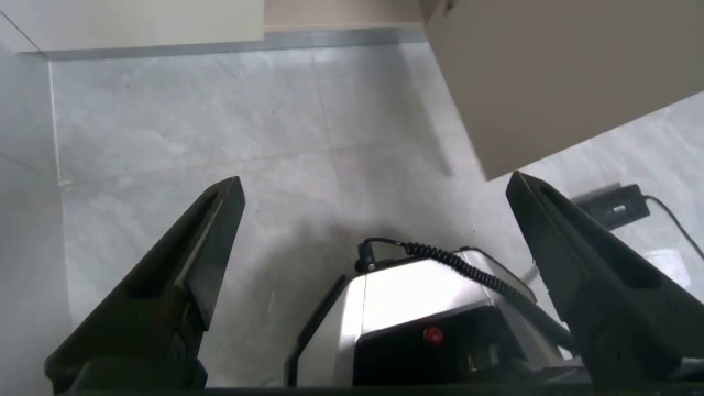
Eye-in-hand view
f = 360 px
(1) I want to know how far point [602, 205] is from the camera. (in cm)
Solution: 92.8 centimetres.
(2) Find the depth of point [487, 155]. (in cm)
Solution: 71.6 centimetres.
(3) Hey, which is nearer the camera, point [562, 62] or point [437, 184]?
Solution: Point [562, 62].
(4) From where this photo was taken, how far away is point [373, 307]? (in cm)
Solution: 54.7 centimetres.
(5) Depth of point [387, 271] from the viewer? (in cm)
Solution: 56.2 centimetres.
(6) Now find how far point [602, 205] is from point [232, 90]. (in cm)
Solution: 97.5 centimetres.
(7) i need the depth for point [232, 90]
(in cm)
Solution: 81.2 centimetres.
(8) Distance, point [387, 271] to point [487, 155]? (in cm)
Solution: 33.5 centimetres.
